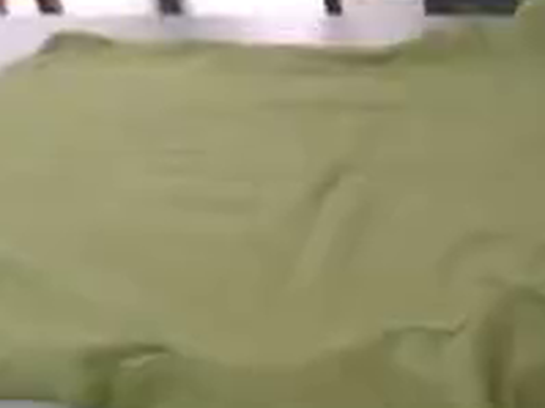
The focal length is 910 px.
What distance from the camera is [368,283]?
33.5 centimetres

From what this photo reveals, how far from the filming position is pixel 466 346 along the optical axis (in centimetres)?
26.0

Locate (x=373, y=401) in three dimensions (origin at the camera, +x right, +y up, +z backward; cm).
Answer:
(2.9, -5.7, -26.0)

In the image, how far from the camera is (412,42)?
608mm

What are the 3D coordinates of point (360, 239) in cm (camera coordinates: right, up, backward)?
(3.6, -1.4, -37.0)

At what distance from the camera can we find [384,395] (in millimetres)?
260

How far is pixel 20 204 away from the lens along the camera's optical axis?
1.492 ft

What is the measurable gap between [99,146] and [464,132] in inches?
7.58

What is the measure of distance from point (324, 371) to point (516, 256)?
100 millimetres

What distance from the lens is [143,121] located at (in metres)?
0.55

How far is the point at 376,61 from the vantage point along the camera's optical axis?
1.967ft

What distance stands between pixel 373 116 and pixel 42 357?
0.813 ft

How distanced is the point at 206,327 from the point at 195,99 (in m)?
0.27

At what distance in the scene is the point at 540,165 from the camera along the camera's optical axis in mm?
413

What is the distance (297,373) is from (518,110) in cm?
26.0

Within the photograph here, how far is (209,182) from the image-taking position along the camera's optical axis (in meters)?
0.45

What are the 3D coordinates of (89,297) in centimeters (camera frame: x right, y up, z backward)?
(-6.6, -3.5, -35.7)
